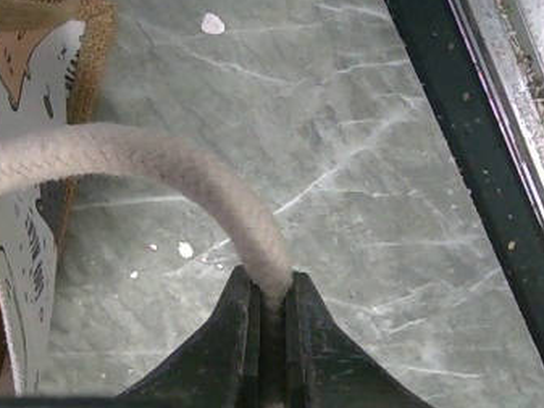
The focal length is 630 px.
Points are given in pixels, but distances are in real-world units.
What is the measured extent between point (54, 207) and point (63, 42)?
7.0 cm

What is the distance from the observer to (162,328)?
0.317 metres

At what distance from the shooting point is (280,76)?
0.936 feet

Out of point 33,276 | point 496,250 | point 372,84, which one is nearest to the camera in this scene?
point 33,276

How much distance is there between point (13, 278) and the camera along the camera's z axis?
17.6 centimetres

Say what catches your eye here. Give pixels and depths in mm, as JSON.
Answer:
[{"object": "handle", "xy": [92, 158], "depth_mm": 117}]

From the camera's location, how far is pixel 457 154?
0.304m

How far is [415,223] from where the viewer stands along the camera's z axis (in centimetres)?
29.8

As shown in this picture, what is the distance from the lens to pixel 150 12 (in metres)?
0.282

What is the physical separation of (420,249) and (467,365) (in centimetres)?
6.6

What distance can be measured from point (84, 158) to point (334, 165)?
0.615 ft

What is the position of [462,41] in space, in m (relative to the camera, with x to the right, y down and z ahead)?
(0.090, -0.077, 0.295)

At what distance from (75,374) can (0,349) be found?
3.9cm

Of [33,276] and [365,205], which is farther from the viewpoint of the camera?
[365,205]

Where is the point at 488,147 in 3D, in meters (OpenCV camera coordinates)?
(0.105, -0.027, 0.305)

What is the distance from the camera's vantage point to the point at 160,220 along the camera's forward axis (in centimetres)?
30.4

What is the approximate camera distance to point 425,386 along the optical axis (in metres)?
0.317
